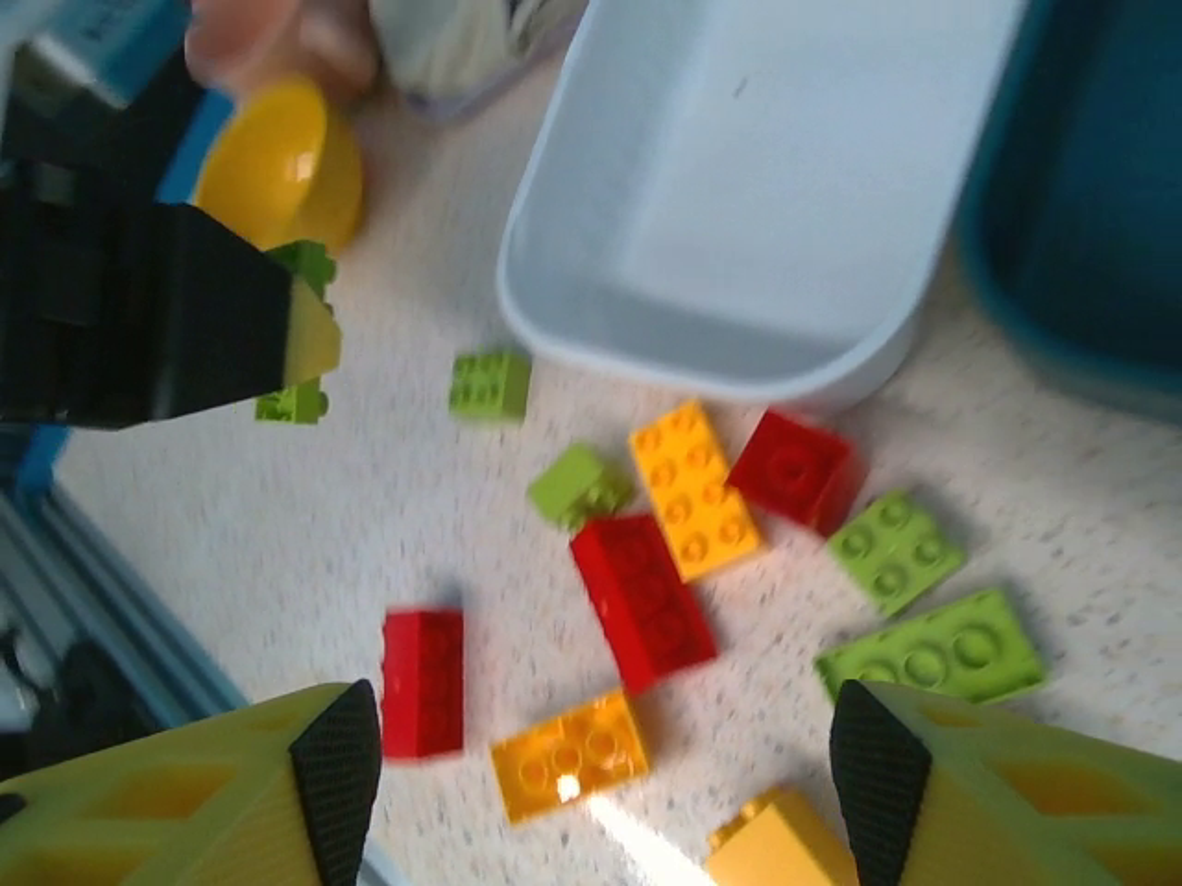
Horizontal move in the image needed to bring the yellow bowl at (279, 167) to the orange lego at (569, 750): right.
Pushing the yellow bowl at (279, 167) to the red lego at (641, 598) moves it, in depth from the camera, closer
Going from the red lego at (641, 598) to the orange lego at (569, 750) in camera left/right, up/down and forward/back terms: 27 millimeters to the left, 59 millimeters down and 6 millimeters forward.
